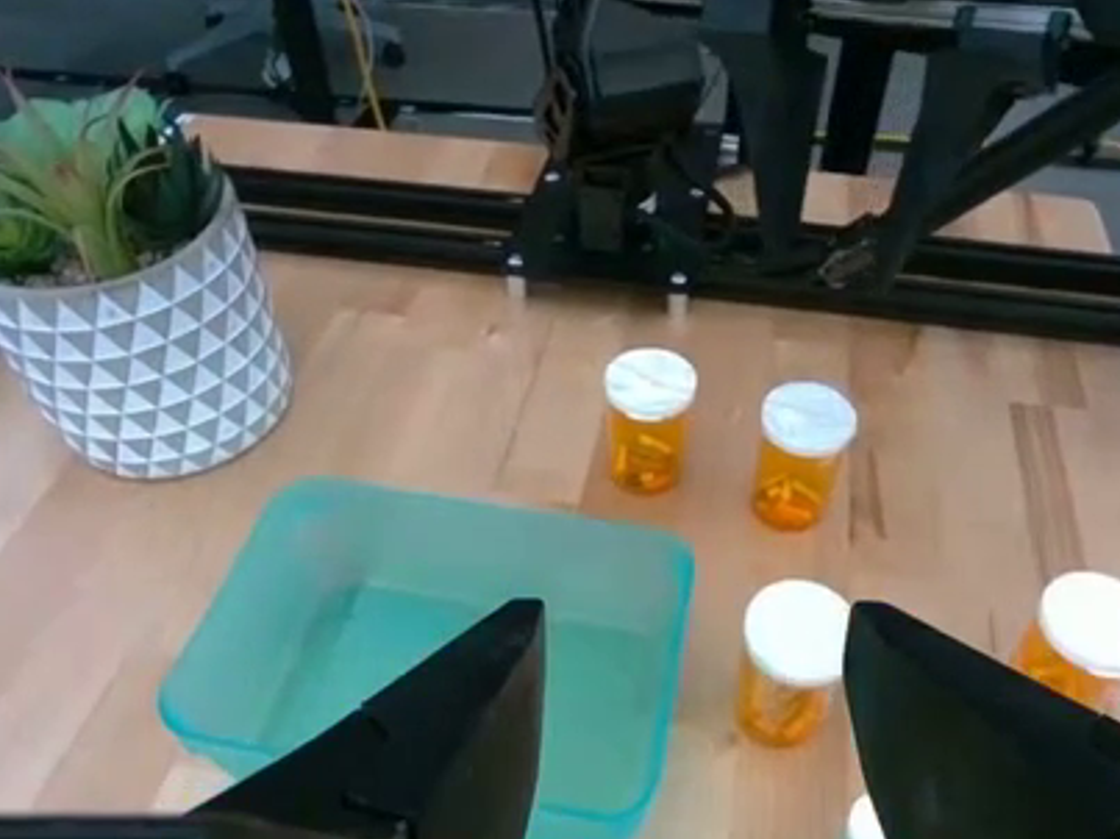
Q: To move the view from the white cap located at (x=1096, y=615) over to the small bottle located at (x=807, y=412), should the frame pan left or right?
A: Left
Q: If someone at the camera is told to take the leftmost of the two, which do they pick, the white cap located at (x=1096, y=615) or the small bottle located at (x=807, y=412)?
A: The small bottle
